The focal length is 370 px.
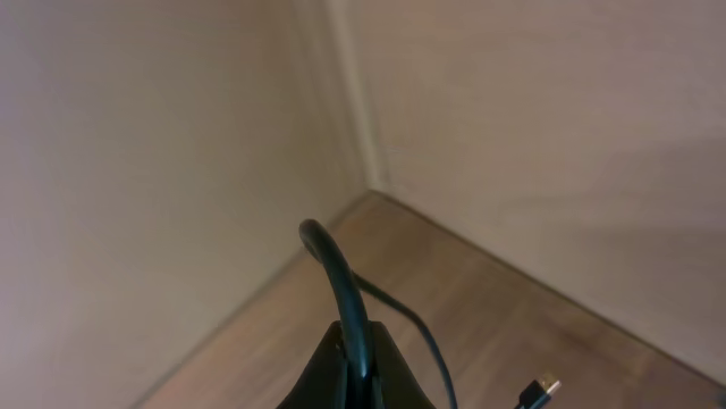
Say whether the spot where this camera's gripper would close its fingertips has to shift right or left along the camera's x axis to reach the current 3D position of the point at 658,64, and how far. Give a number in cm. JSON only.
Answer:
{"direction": "right", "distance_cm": 17.4}

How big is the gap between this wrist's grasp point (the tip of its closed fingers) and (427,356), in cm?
33.9

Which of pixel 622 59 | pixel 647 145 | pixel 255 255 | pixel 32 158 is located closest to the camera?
pixel 622 59

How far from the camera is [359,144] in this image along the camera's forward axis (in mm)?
497

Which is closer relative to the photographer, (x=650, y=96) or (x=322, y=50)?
(x=650, y=96)

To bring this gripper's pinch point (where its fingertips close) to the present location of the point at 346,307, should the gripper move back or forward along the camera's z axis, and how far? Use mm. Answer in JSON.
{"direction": "back", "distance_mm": 17}

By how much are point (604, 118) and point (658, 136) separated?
0.033m

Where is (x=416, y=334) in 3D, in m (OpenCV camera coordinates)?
(0.065, 0.148, 0.417)

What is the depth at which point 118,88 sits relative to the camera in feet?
0.926

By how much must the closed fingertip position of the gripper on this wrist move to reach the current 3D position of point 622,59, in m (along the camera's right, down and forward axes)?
(0.161, -0.123, 0.127)

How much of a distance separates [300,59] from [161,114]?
0.482 feet

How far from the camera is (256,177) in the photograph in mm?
412

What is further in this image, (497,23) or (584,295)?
(584,295)

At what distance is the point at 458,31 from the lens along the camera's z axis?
0.288m

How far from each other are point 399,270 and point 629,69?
0.322 m

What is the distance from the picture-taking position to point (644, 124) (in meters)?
0.235

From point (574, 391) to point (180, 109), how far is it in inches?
17.75

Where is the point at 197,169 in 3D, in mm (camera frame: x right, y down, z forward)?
(-158, -33, 359)

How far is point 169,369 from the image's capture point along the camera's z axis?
44.6cm

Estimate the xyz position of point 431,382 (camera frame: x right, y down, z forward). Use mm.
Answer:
(75, 186, 381)

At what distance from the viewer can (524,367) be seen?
1.223 ft

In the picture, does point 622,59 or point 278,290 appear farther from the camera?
point 278,290

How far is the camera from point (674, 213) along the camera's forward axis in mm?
258

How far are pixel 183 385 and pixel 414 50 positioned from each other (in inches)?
17.65

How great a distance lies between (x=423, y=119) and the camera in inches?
15.14

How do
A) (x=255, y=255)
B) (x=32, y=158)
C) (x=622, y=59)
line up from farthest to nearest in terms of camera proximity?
(x=255, y=255) → (x=32, y=158) → (x=622, y=59)

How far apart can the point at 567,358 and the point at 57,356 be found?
0.496 meters
